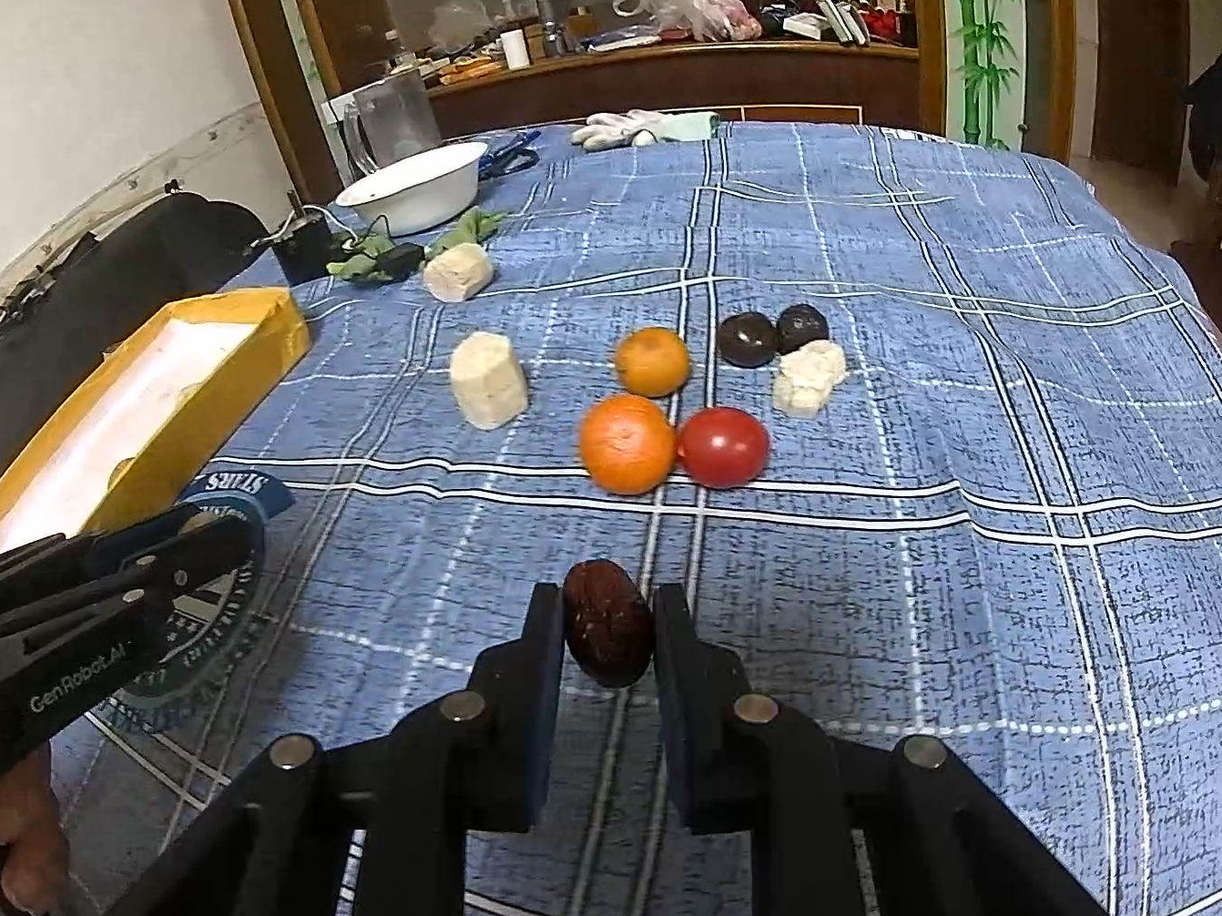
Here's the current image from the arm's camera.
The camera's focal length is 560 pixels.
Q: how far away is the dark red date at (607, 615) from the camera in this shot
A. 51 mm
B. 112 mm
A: B.
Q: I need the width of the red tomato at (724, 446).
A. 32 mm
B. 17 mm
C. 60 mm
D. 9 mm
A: A.
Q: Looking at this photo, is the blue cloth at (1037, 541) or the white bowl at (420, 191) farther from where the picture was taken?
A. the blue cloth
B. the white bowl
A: B.
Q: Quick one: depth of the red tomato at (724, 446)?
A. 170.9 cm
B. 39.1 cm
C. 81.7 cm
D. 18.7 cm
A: D.
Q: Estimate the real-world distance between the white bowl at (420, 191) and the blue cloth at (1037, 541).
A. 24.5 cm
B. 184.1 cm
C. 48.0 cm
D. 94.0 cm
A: C.
